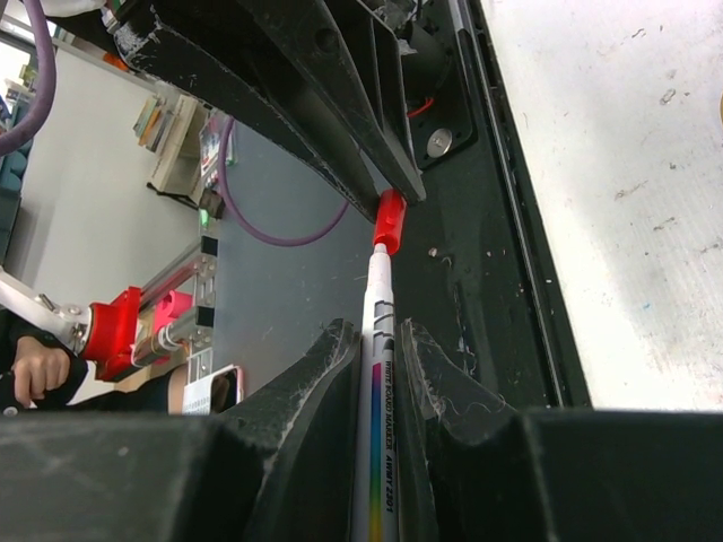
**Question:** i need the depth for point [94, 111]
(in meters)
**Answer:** 2.551 meters

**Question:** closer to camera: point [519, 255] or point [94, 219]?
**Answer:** Point [519, 255]

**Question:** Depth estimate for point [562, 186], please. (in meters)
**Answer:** 0.363 meters

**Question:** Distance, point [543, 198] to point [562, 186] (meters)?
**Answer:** 0.016 meters

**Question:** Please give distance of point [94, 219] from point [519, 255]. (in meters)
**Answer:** 2.395 meters

